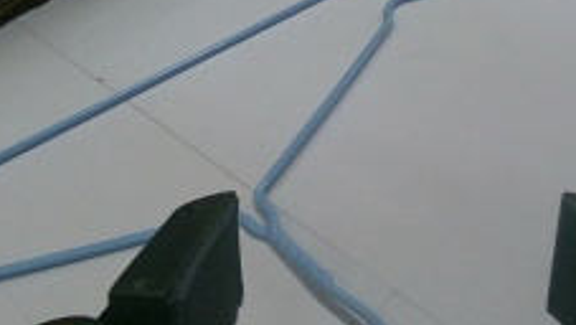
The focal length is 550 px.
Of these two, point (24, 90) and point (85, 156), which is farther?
point (24, 90)

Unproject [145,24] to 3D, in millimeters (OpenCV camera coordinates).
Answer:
(-78, -77, 326)

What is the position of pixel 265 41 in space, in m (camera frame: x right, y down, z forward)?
(-0.011, -0.063, 0.300)

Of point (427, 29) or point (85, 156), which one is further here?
point (427, 29)

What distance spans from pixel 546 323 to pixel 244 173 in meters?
0.131

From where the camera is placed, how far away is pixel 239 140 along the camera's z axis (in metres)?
0.250

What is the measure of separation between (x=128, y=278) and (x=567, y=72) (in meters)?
0.240

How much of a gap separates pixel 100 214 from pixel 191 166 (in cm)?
4.2

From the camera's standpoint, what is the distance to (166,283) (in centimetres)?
7.1

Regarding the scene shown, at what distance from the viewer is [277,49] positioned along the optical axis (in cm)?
29.3

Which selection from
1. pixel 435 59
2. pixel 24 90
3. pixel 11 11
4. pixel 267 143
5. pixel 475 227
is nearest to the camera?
pixel 475 227

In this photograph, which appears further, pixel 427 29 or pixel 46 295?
pixel 427 29

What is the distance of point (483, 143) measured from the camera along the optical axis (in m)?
0.227

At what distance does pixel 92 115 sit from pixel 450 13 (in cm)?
18.9

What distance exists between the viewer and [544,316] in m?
0.171

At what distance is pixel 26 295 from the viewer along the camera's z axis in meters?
0.211

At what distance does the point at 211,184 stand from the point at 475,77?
0.131 meters

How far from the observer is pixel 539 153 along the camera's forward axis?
0.718ft

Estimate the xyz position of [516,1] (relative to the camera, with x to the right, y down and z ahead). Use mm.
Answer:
(124, -87, 293)

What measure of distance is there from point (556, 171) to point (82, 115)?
0.215 meters

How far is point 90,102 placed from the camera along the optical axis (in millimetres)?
284

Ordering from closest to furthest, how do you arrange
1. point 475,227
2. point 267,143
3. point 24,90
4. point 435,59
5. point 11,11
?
1. point 475,227
2. point 267,143
3. point 435,59
4. point 24,90
5. point 11,11

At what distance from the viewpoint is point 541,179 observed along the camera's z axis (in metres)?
0.210
